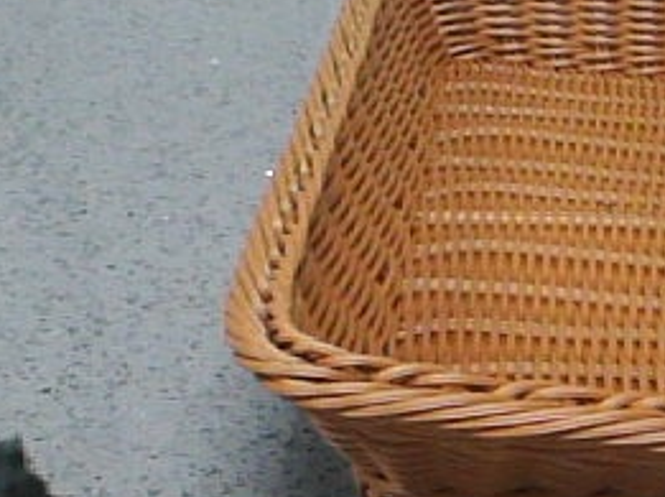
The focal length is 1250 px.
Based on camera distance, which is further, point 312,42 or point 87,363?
point 312,42

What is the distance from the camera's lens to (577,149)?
48.6 cm

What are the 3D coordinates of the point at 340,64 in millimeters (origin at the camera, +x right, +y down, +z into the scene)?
(3, -60, 415)

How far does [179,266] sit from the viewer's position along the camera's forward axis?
431mm

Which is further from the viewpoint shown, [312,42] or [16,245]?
[312,42]

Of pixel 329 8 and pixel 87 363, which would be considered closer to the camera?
pixel 87 363

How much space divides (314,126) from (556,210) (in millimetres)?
112

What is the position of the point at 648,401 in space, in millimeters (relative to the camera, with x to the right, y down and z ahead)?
(70, 34, 270)

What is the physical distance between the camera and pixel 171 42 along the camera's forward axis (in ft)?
1.921

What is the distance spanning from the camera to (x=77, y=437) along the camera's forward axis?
360 mm

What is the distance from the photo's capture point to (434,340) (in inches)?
15.06

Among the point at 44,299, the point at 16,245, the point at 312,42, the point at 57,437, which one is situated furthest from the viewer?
the point at 312,42

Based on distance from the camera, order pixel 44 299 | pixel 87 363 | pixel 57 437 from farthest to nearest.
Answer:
pixel 44 299 → pixel 87 363 → pixel 57 437

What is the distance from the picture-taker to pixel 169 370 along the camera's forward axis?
385mm

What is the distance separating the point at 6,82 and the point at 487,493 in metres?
0.318

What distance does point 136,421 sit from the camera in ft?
1.197

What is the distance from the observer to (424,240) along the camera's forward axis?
1.394 feet

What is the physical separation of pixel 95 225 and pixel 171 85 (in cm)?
11.4

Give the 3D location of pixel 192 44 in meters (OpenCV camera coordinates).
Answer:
(-0.062, -0.092, 0.583)

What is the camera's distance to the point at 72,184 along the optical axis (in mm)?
475

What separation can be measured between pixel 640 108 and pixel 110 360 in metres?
0.252

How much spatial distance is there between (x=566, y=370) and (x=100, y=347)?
0.464ft

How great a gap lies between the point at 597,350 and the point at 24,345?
0.568 ft
